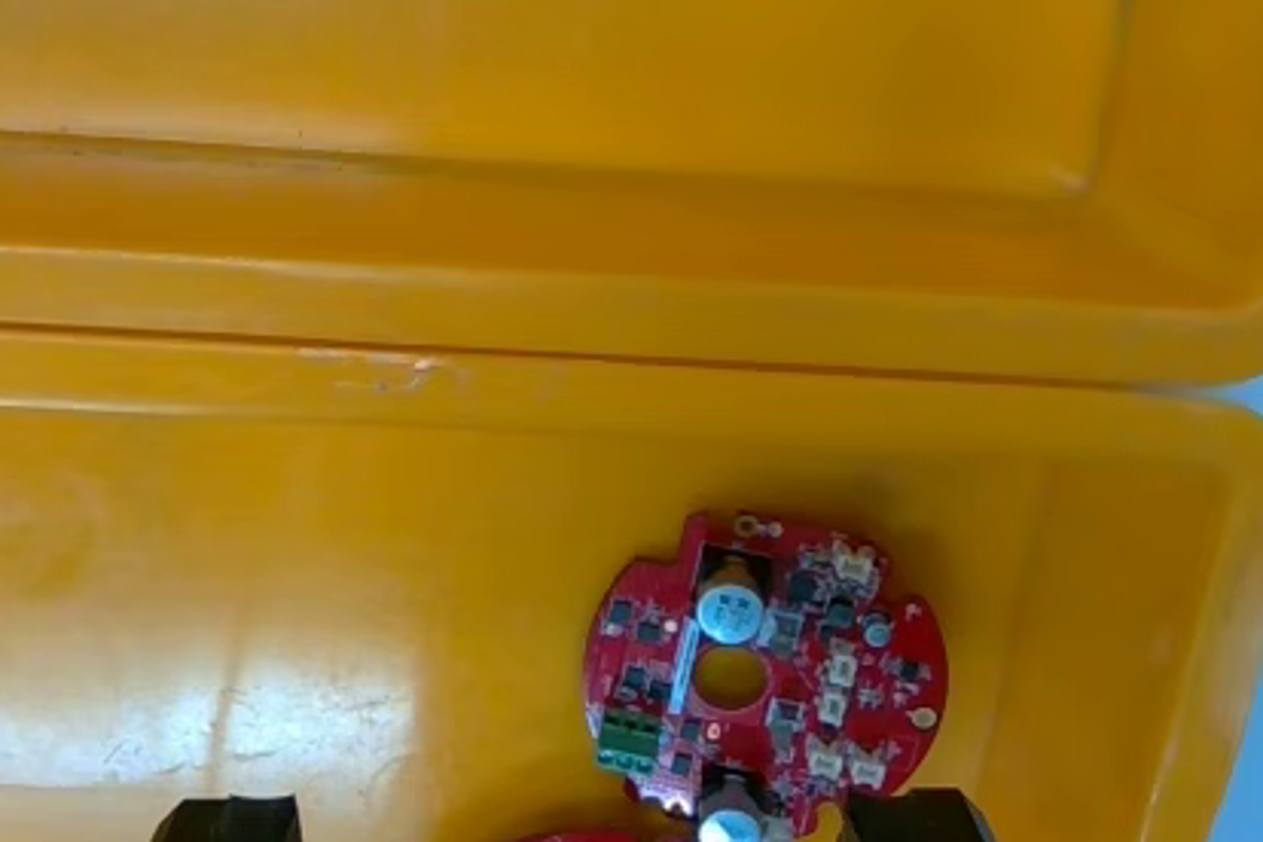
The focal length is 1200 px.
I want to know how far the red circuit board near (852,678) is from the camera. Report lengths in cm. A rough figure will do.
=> The red circuit board near (852,678) appears at a camera distance of 30cm.
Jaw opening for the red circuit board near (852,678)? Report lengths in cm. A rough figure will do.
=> For the red circuit board near (852,678), the width is 9cm.
